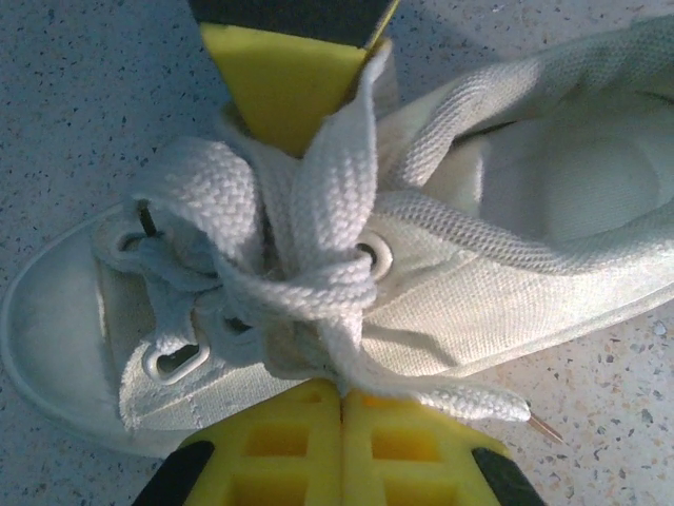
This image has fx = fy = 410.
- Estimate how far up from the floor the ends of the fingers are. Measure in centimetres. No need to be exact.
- 7 cm
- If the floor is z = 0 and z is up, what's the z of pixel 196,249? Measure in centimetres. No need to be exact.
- 6 cm
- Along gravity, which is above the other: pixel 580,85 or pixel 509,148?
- pixel 580,85
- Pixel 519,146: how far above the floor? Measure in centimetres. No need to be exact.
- 3 cm
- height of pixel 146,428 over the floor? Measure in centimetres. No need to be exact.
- 4 cm
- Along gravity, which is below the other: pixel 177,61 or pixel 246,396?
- pixel 177,61
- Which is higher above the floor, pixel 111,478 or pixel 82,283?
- pixel 82,283
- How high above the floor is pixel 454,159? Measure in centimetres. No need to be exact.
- 7 cm
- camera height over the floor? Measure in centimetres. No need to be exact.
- 16 cm
